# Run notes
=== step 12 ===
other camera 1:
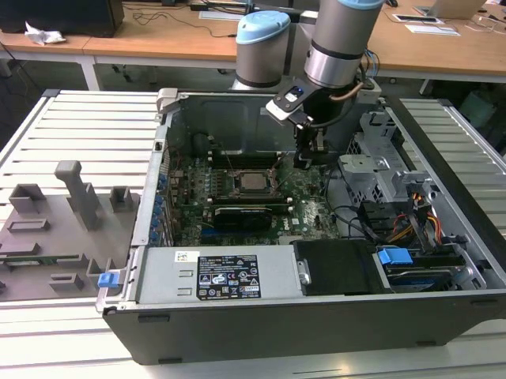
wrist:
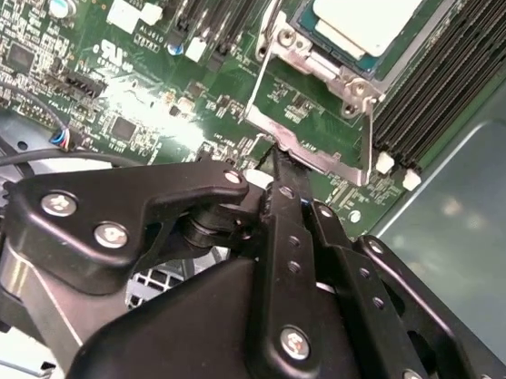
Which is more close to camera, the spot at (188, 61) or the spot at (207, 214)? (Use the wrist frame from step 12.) The spot at (207, 214).
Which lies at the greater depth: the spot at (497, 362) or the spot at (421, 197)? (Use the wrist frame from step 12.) The spot at (421, 197).
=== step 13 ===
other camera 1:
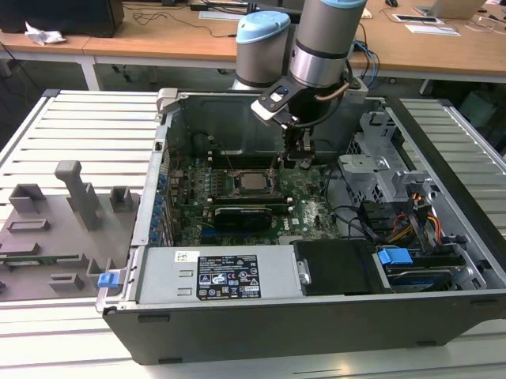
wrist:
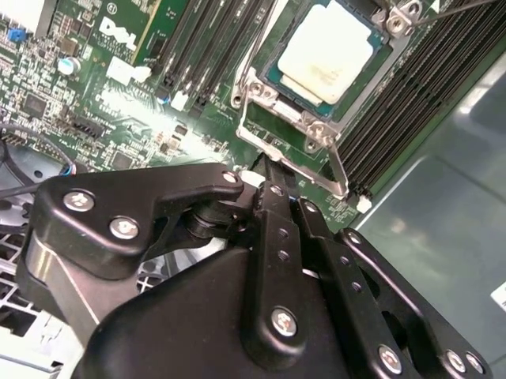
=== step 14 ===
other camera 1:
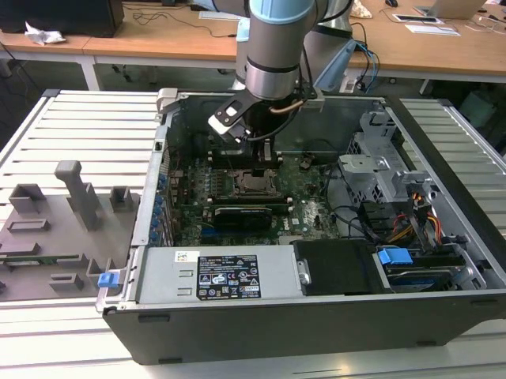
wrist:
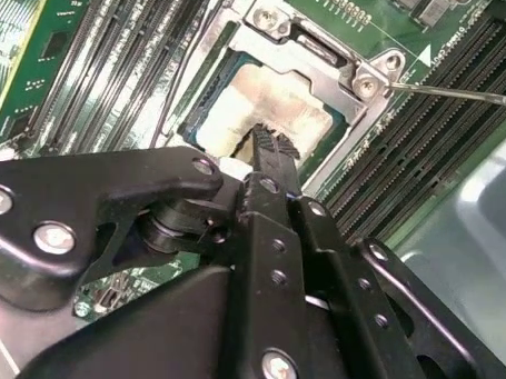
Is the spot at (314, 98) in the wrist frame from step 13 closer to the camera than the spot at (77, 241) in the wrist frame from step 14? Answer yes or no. No.
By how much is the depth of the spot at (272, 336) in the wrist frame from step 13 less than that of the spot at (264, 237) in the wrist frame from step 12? 1.4 in.
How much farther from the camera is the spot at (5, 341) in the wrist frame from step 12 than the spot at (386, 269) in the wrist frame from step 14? 1.9 in.
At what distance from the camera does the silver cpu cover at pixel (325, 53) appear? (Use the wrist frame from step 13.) Approximately 6.8 in.
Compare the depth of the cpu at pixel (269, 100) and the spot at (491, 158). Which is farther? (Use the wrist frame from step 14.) The spot at (491, 158).
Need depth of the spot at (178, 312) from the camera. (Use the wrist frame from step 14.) Approximately 2.8 in.
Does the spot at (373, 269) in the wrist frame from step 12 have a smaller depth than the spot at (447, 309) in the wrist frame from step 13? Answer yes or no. Yes.
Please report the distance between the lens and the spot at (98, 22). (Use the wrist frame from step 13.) Approximately 6.6 in.
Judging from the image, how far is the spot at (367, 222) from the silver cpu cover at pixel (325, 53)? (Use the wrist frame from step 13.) Approximately 4.7 in.
